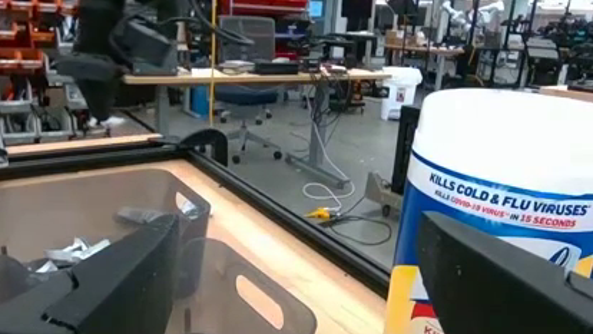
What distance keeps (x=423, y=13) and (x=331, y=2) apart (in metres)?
0.970

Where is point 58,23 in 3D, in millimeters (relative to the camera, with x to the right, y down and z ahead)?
(-1135, -681, 2064)

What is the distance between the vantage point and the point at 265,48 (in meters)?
2.993

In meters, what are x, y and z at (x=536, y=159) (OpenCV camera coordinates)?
(0.107, -0.003, 0.218)

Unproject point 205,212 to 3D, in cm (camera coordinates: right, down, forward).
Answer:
(-8.2, 4.1, 40.8)

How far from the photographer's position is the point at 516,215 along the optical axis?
22.7 cm

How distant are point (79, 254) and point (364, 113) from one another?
14.785 ft

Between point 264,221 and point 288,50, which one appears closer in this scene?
point 264,221

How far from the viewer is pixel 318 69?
2878 millimetres

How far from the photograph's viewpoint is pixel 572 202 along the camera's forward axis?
0.726ft

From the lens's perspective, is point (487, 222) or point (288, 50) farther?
point (288, 50)

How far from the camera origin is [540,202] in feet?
0.730

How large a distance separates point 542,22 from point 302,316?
5.566 m

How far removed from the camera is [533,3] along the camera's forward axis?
487.8 cm

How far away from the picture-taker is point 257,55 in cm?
295.8

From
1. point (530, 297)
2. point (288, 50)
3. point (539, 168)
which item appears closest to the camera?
point (530, 297)

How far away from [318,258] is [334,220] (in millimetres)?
2008

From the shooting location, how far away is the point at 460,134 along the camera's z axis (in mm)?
233

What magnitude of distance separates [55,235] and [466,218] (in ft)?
1.244

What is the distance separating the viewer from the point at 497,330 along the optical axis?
0.265ft

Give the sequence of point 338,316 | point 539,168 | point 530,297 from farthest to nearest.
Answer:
point 338,316 → point 539,168 → point 530,297

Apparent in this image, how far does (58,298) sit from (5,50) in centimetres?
245.3
